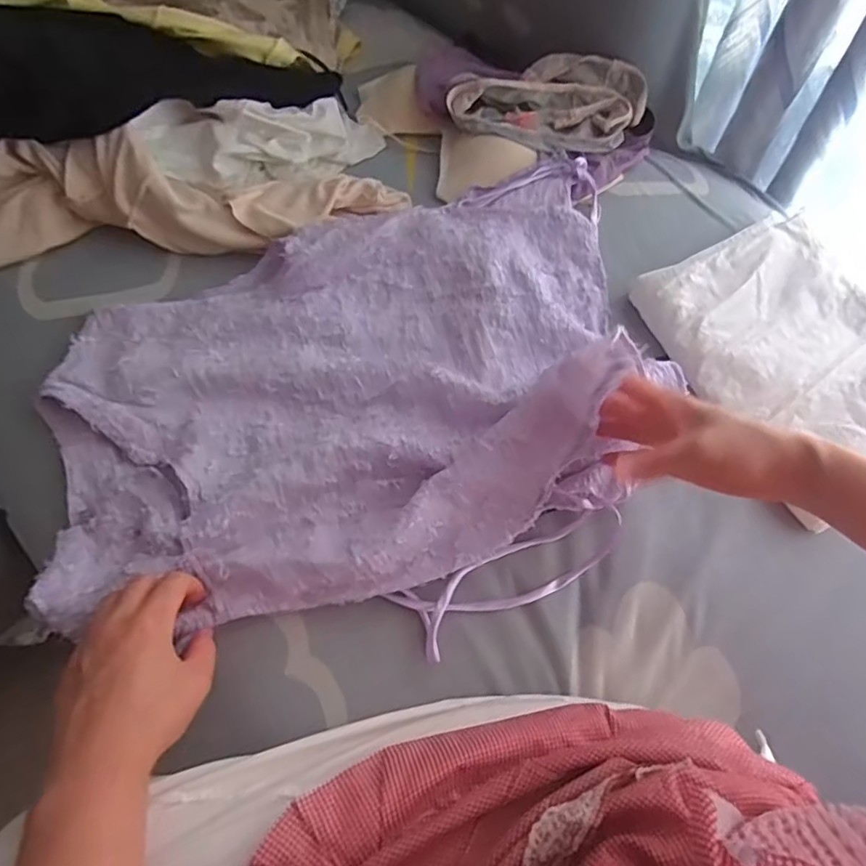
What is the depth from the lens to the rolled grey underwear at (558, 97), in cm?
68.3
